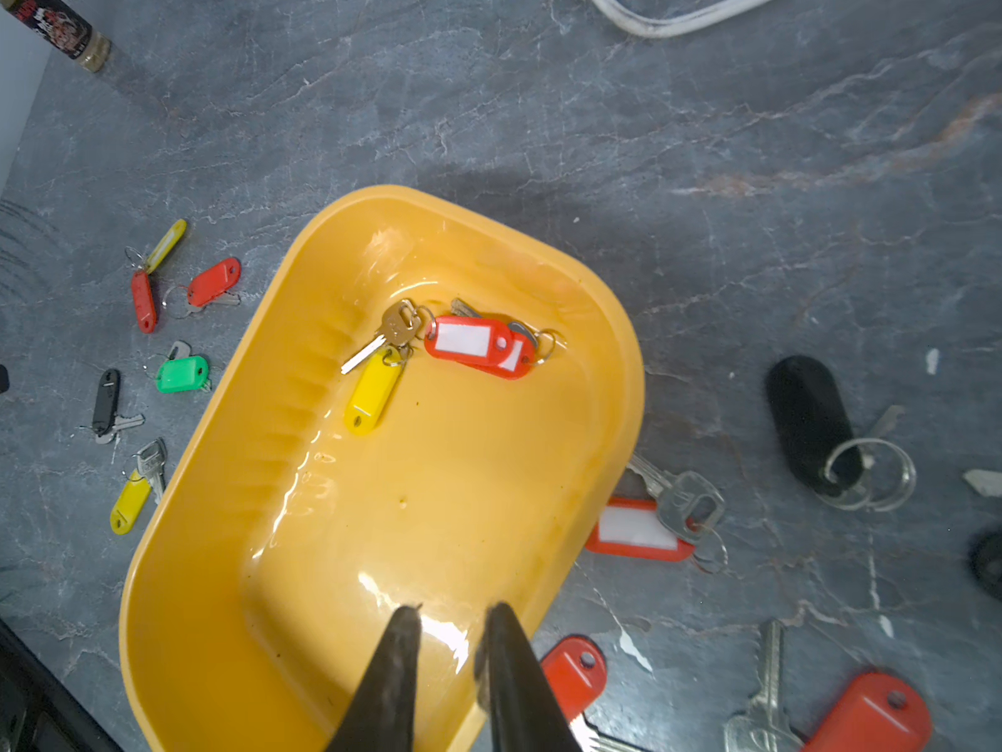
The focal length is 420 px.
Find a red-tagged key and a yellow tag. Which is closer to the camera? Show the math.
Red-tagged key: at (216, 280), depth ~ 30.4 cm
Yellow tag: at (383, 369), depth ~ 23.3 cm
Compare the depths: 23.3 < 30.4
Answer: yellow tag
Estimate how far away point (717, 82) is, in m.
0.198
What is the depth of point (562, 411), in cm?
19.7
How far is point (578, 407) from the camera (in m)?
0.194
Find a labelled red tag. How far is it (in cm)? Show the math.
Position in the image: (141, 286)
Endpoints: (136, 271), (150, 333)
Size in pixels = sqrt((150 - 136)**2 + (333 - 271)**2) = 64 px
Real size ~ 4.8 cm
Depth = focal length * real size / size in pixels = 420 * 4.8 / 64 = 31.5 cm
